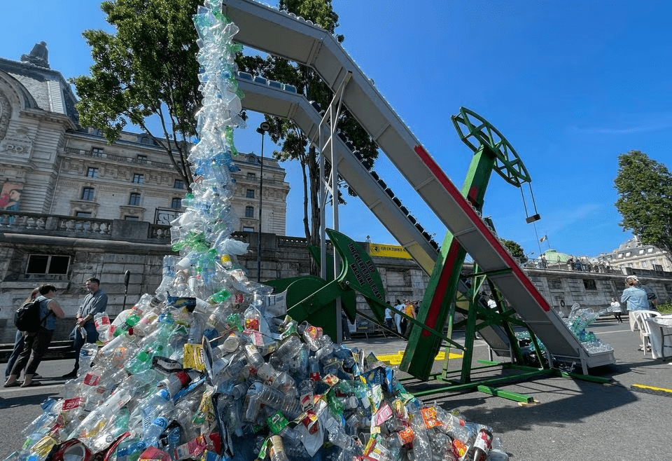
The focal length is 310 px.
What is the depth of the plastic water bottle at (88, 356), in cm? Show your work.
Edges: (87, 342), (85, 372)
Actual size: about 29.9 cm
Size in the image = sqrt((87 - 85)^2 + (372 - 342)^2) = 30 px
Distance from the camera = focal length * actual size / size in the image = 310 * 29.9 / 30 = 309.0 cm
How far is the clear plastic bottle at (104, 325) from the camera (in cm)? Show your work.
Edges: (101, 313), (108, 341)
Actual size: about 30.7 cm
Size in the image = sqrt((108 - 101)^2 + (341 - 313)^2) = 29 px
Distance from the camera = focal length * actual size / size in the image = 310 * 30.7 / 29 = 328.2 cm
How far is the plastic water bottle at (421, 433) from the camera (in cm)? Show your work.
Edges: (418, 411), (423, 460)
Actual size: about 40.5 cm
Size in the image = sqrt((423 - 418)^2 + (460 - 411)^2) = 49 px
Distance from the camera = focal length * actual size / size in the image = 310 * 40.5 / 49 = 256.2 cm
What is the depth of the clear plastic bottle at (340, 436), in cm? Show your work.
Edges: (331, 416), (331, 460)
Actual size: about 34.2 cm
Size in the image = 460 - 416 = 44 px
Distance from the camera = focal length * actual size / size in the image = 310 * 34.2 / 44 = 241.0 cm
